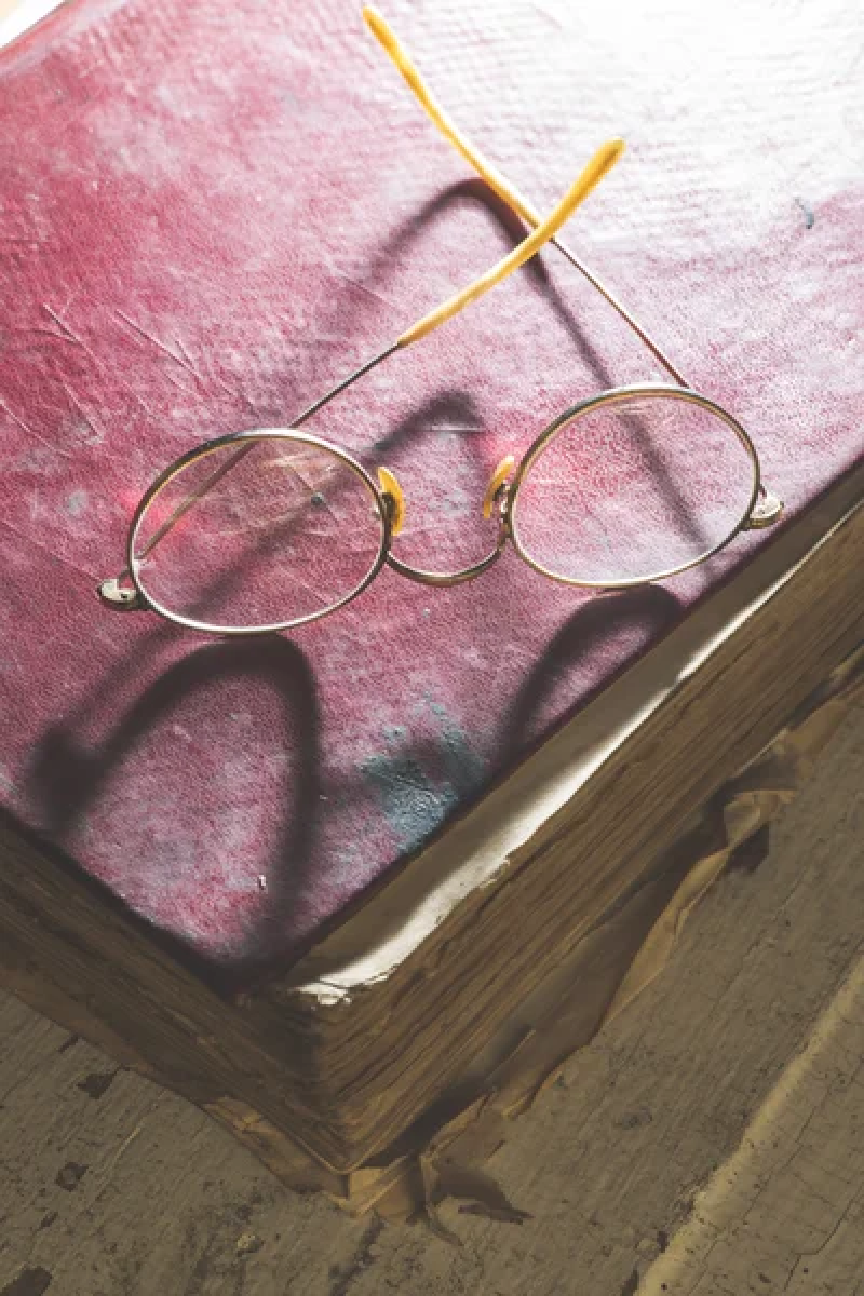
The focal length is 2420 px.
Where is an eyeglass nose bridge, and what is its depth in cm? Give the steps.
Pixel: (489, 508)
Opposite edges: (387, 554), (506, 508)
Apparent size = √((506 - 387)² + (554 - 508)²) = 128 px
Physical size ≈ 2.3 cm
Distance from the camera = focal length · physical size / apparent size = 2420 · 2.3 / 128 = 43.5 cm
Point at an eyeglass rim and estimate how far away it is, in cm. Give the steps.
Pixel: (238, 441)
Opposite edges: (126, 564), (383, 495)
Apparent size = √((383 - 126)² + (564 - 495)²) = 266 px
Physical size ≈ 4.6 cm
Distance from the camera = focal length · physical size / apparent size = 2420 · 4.6 / 266 = 41.8 cm
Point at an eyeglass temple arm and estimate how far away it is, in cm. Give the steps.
Pixel: (407, 340)
Opposite edges: (100, 586), (623, 150)
Apparent size = √((623 - 100)² + (586 - 150)²) = 681 px
Physical size ≈ 13.2 cm
Distance from the camera = focal length · physical size / apparent size = 2420 · 13.2 / 681 = 46.9 cm
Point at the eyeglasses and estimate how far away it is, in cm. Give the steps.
Pixel: (541, 502)
Opposite edges: (100, 586), (722, 411)
Apparent size = √((722 - 100)² + (586 - 411)²) = 646 px
Physical size ≈ 11.7 cm
Distance from the camera = focal length · physical size / apparent size = 2420 · 11.7 / 646 = 43.8 cm
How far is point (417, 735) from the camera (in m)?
0.418
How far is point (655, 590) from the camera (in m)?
0.439
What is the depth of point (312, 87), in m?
0.510
